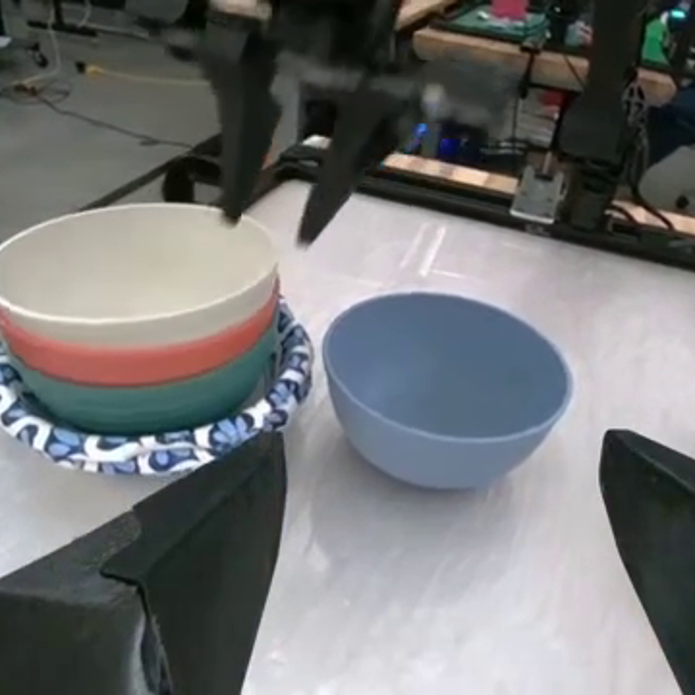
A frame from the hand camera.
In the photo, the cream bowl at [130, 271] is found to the left of the gripper.
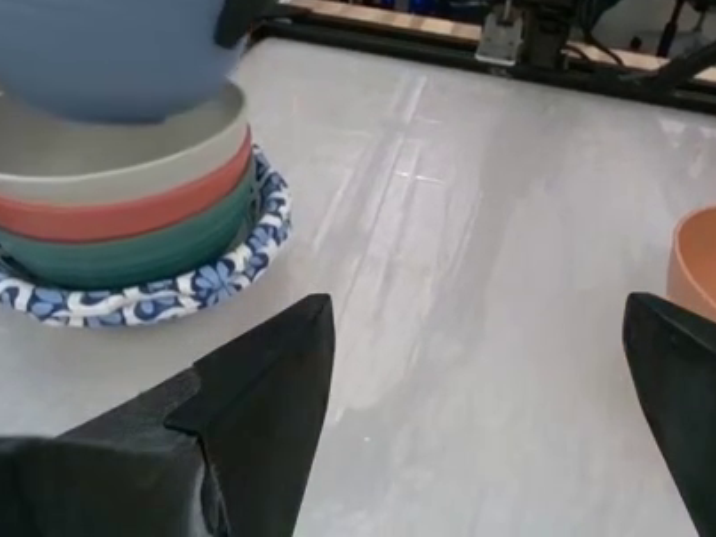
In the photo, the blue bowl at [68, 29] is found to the left of the gripper.
